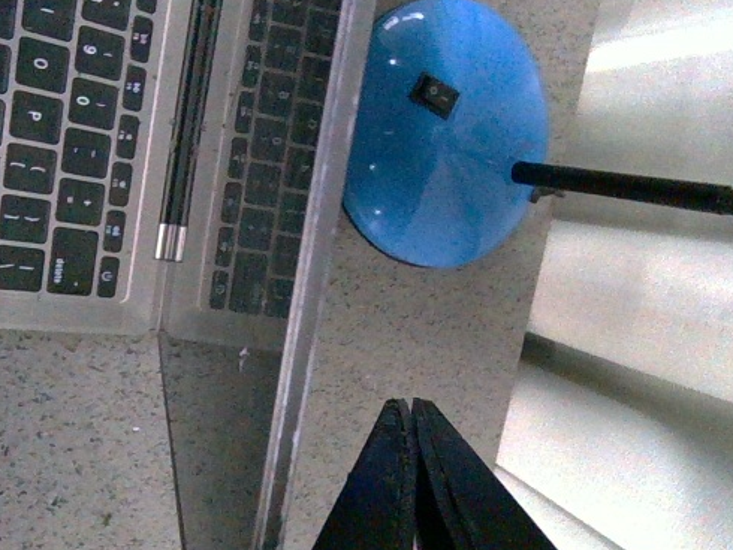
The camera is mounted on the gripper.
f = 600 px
farther of the black switch at (x=434, y=96) and the spot at (x=91, y=251) - the black switch at (x=434, y=96)
the spot at (x=370, y=535) z-depth - 0.067 metres
the spot at (x=649, y=12) depth estimate - 0.368 metres
sensor-to-spot at (x=536, y=468) distance - 0.371 metres
the spot at (x=123, y=8) depth (from camera) - 0.224 metres
camera range to the spot at (x=289, y=177) - 0.089 metres
camera depth of the spot at (x=600, y=523) - 0.325 metres
Euclidean the spot at (x=536, y=468)–the black switch at (x=434, y=96) - 0.235 metres
